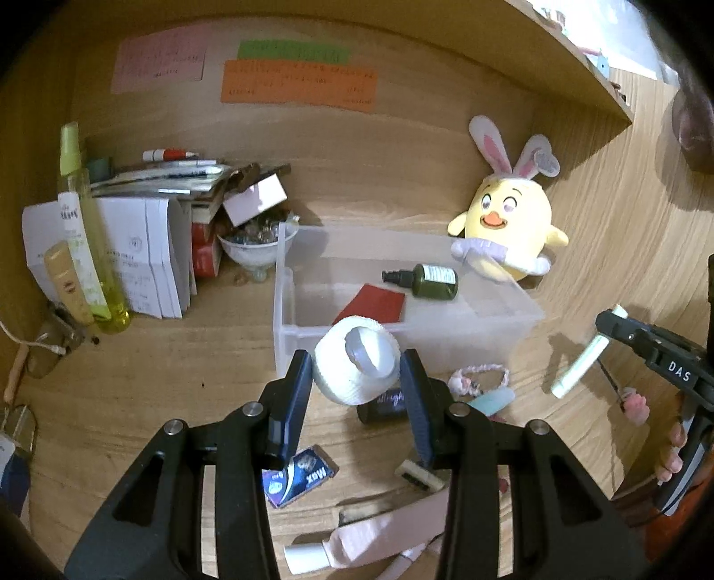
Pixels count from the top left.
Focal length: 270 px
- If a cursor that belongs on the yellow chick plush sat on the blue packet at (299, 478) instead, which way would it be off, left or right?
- left
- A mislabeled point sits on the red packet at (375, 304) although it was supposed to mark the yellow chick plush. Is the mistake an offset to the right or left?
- left
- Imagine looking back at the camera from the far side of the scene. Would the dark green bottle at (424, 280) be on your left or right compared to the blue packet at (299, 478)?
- left
